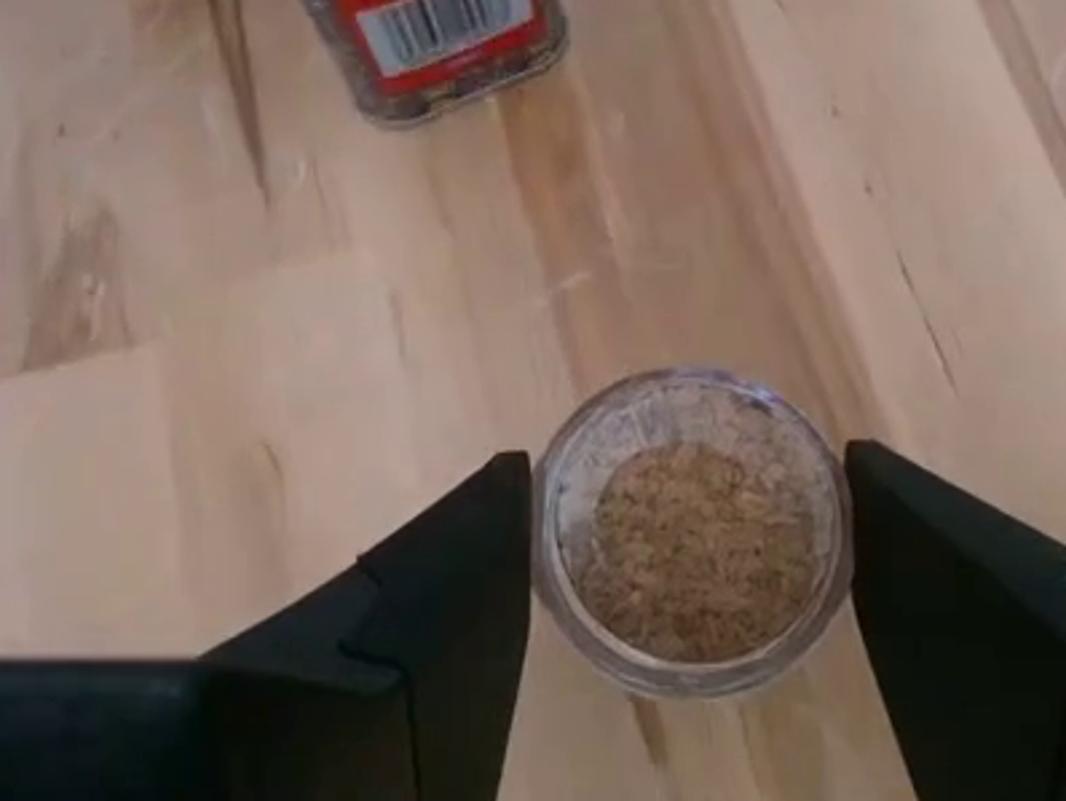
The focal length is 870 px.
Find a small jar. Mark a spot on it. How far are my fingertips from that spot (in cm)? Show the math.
Where the fingertips would meet: at (700, 487), depth ≈ 11.0 cm
Small jar: at (662, 408), depth ≈ 9.5 cm
Forward = object depth − fingertip depth = 9.5 − 11.0 = -1.5 cm
Right of the fingertips ≈ -0.5 cm
Down from the fingertips ≈ -1.1 cm
Distance = √(forward² + right² + down²) = √((-1.5)² + (-0.5)² + (-1.1)²) = 1.9 cm
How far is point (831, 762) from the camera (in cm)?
14.0
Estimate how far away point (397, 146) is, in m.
0.176
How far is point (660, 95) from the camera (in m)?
0.177
